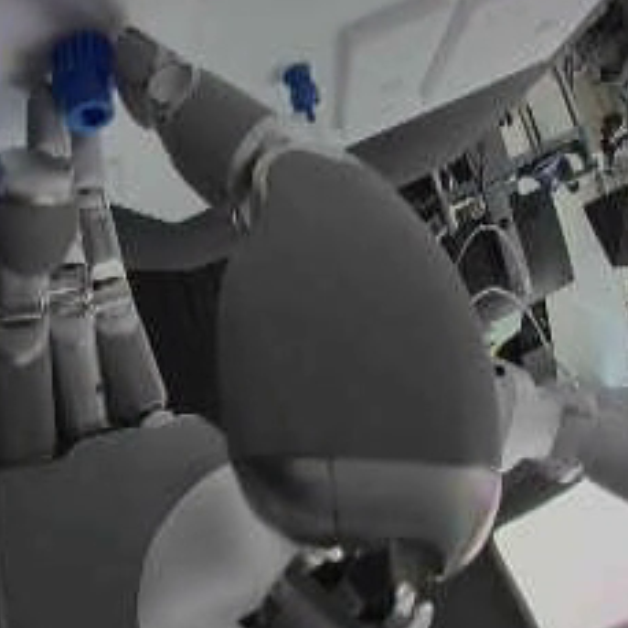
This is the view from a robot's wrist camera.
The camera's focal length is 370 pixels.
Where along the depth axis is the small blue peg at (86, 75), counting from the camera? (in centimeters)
7.9 cm or so.
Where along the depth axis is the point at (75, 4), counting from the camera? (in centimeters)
6.8 cm or so.
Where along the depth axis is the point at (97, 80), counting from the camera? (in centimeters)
8.1 cm or so.
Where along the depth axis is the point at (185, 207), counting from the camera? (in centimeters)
29.1 cm or so.
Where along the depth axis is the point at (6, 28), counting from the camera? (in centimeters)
6.0 cm or so.
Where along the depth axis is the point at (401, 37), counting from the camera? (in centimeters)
14.9 cm or so.
